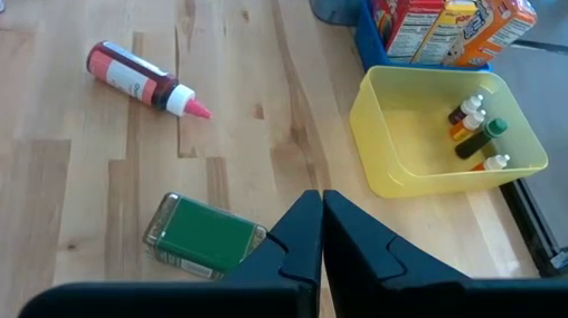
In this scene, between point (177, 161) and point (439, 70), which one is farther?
point (439, 70)

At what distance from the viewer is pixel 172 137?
34.2 centimetres

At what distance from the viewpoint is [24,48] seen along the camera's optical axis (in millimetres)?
347

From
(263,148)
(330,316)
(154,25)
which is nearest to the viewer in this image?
(330,316)

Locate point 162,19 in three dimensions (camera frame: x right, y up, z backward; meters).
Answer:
(-0.136, 0.158, -0.409)

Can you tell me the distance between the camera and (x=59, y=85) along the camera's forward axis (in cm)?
33.9

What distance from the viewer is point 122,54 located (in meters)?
0.33

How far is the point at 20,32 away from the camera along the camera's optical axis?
354 mm

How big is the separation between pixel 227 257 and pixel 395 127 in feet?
0.84

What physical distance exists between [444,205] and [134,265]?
30.4 cm

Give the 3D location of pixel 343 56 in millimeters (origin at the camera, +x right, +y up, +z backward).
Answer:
(76, 131, -458)

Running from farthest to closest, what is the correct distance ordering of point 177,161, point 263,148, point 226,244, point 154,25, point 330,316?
point 154,25 → point 263,148 → point 177,161 → point 330,316 → point 226,244

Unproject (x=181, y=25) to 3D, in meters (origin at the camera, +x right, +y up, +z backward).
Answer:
(-0.116, 0.152, -0.412)

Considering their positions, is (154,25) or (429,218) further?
(154,25)

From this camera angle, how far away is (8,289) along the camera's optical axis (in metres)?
0.26

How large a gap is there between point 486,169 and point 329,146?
0.18 m

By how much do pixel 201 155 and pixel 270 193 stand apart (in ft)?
0.24

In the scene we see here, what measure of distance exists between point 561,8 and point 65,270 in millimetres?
2649

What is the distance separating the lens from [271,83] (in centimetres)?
40.5

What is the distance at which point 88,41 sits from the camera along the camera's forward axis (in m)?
0.37

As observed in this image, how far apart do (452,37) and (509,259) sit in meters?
0.24

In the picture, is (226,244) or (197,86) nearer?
(226,244)

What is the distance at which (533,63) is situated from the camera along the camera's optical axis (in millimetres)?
1696
